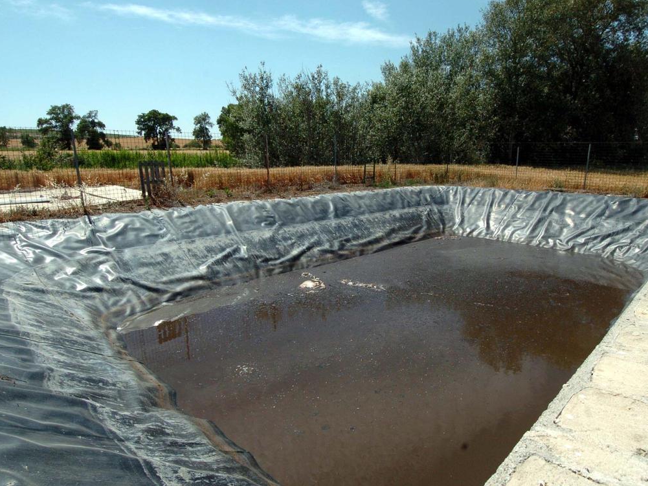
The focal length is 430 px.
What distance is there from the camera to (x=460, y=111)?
1966 cm

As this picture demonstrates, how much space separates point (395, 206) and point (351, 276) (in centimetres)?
384

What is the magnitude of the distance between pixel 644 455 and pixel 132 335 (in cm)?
484

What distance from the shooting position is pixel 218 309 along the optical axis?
5811 mm

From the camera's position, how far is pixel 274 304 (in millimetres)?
5971

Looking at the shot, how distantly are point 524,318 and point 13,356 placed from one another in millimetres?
5279

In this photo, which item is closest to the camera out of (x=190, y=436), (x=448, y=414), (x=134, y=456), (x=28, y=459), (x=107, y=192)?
(x=28, y=459)

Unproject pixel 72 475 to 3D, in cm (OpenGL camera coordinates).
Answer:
(-112, -104, -198)

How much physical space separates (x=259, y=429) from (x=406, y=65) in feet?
77.5

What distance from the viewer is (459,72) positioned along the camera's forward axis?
76.5 feet

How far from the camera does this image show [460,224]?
35.6 ft

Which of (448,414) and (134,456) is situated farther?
(448,414)

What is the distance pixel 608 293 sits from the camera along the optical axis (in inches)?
249

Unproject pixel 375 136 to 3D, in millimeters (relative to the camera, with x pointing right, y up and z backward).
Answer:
(2333, 4771, -19265)

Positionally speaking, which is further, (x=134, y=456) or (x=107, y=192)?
(x=107, y=192)

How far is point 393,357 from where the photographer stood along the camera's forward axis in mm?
4447

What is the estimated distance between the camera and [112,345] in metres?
4.52

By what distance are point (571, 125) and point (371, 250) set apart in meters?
17.5

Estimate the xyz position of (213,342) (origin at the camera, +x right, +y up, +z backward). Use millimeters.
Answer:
(-1220, -1105, -4869)

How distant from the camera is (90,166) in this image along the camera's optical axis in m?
15.9

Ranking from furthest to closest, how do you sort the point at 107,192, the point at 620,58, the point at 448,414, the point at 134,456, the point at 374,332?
the point at 620,58 → the point at 107,192 → the point at 374,332 → the point at 448,414 → the point at 134,456

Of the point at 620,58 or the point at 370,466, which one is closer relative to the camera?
the point at 370,466

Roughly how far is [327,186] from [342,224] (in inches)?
128
